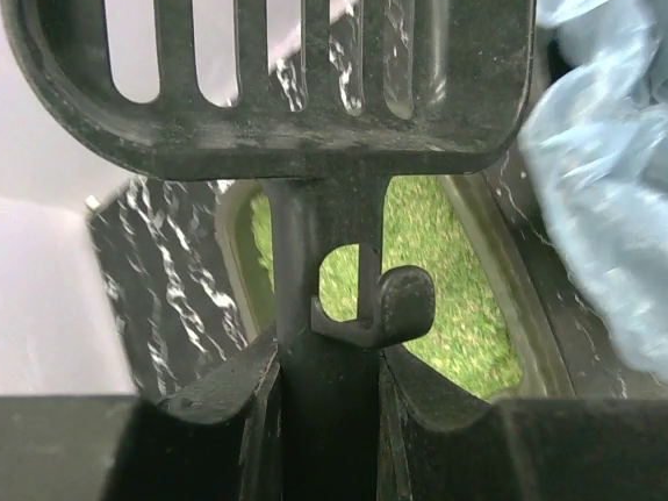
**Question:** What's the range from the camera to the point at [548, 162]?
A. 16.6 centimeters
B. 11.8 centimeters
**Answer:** A.

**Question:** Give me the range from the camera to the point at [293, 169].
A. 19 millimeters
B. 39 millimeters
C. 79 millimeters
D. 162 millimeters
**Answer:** C.

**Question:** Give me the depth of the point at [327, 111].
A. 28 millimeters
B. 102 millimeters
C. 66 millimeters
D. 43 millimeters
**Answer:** B.

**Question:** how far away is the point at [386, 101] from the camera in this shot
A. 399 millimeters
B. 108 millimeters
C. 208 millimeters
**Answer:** B.

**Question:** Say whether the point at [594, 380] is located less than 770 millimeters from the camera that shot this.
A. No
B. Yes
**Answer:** B.

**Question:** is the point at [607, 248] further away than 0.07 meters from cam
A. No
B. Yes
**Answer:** B.

